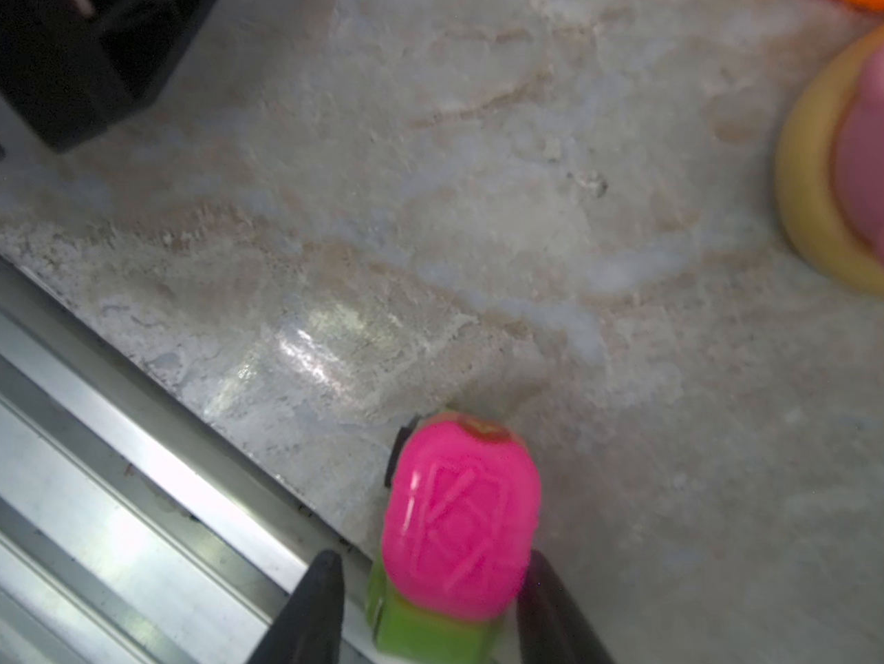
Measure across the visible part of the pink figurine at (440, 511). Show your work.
Physical span ≈ 2.6 cm
Opposite edges: (390, 500), (533, 533)
Apparent span = √((533 - 390)² + (533 - 500)²) = 147 px
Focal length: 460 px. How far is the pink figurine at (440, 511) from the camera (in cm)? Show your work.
Depth = focal length · physical span / apparent span = 460 · 2.6 / 147 = 8.1 cm
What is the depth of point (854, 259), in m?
0.084
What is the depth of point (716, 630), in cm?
10.5
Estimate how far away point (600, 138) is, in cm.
10.1
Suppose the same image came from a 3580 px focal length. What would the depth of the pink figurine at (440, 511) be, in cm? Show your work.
Depth = focal length · physical span / apparent span = 3580 · 2.6 / 147 = 63.3 cm
